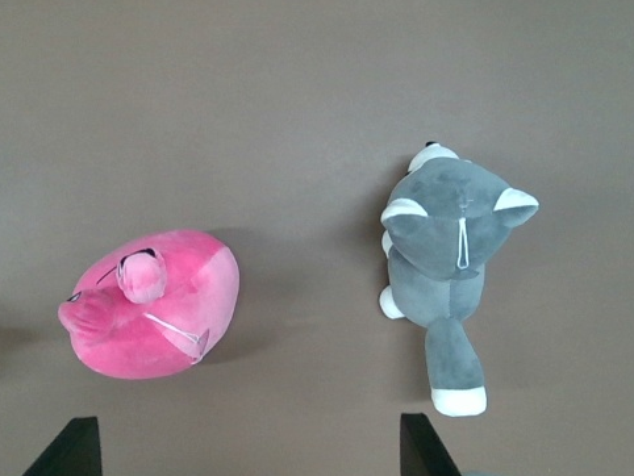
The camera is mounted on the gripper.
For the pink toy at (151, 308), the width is 176 millimeters.
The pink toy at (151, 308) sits 466 millimeters from the camera.
